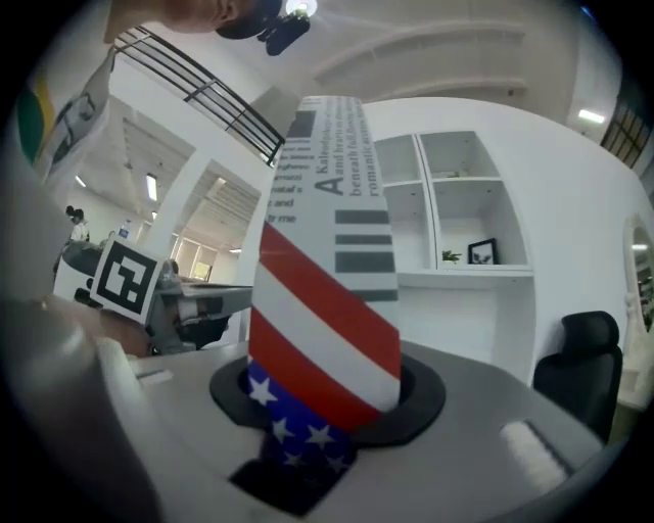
Please compute the straight-line distance between pixel <208, 186> and pixel <283, 124>. I need it in m. Digits only. Answer: 2.87
What distance separates pixel <208, 186> from the camera in m? Digits only. Answer: 1.88
Depth-wise, which is further back, pixel <283, 124> or pixel <227, 156>? Answer: pixel <283, 124>
Pixel <439, 290> is how far from the camera in m? Digits only. Answer: 0.52
Find the depth of pixel <439, 154>. I need it in m. Digits only. Answer: 0.56
Given pixel <446, 143> and pixel <201, 163>, return the one farther from the camera. Answer: pixel <201, 163>
Find the real distance, not the image one, between pixel <439, 154> and pixel <227, 156>. I need it in m. Digits only. Answer: 2.10
How far is it from pixel <201, 163> over to pixel <446, 143> in m? Digits only. Answer: 2.17
